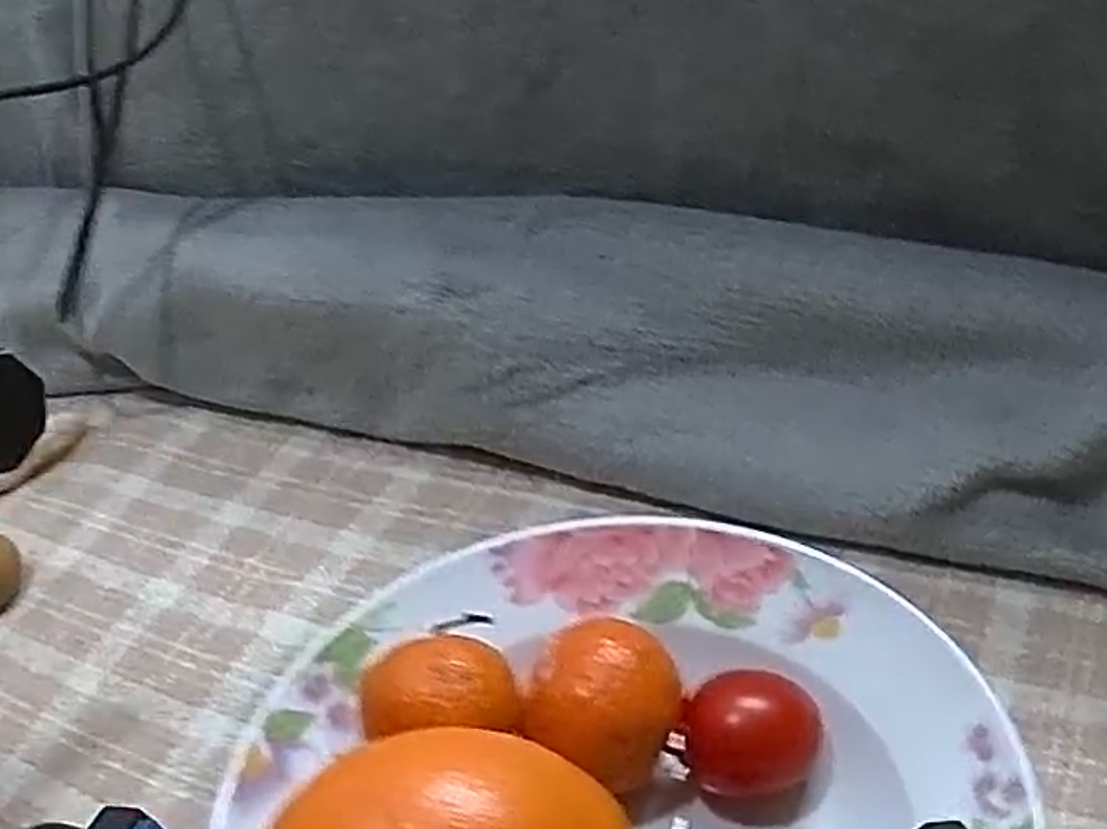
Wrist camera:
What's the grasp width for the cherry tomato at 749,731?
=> I'd put it at 3.2 cm.
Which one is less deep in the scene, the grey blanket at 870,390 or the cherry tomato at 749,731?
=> Pretty sure it's the cherry tomato.
